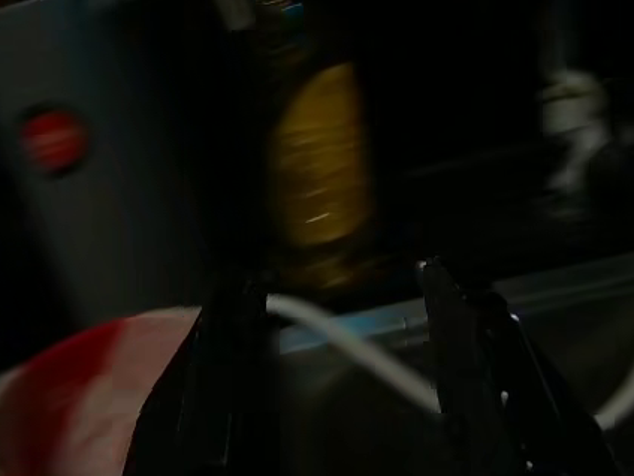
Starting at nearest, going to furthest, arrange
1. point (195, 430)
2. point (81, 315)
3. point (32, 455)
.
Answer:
point (195, 430), point (32, 455), point (81, 315)

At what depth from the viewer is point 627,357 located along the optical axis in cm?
48.5

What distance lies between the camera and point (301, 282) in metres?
0.492

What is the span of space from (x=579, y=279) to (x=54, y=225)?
384 millimetres

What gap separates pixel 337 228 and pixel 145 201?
0.156 meters

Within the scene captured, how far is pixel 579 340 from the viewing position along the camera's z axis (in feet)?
1.564

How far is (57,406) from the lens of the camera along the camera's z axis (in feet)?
1.025

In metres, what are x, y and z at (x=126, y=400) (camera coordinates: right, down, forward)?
(-0.104, 0.088, 0.333)

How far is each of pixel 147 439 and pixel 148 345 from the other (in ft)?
0.917

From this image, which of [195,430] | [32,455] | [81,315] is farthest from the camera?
[81,315]

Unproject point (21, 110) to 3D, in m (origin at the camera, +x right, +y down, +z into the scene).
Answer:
(-0.182, -0.079, 0.361)

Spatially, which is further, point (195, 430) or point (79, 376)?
point (79, 376)

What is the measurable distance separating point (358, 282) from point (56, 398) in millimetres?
247

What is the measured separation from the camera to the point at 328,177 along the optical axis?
469 mm

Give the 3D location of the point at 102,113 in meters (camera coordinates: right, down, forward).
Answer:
(-0.133, -0.077, 0.367)

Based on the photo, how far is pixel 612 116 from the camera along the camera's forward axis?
444mm

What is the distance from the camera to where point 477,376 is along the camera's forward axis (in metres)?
0.082

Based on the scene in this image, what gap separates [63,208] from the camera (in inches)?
15.25

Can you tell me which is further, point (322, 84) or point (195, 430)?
point (322, 84)

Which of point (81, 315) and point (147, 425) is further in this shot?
point (81, 315)

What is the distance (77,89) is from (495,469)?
350 mm

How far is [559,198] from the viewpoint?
1.693 ft

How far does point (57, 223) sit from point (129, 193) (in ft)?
0.176
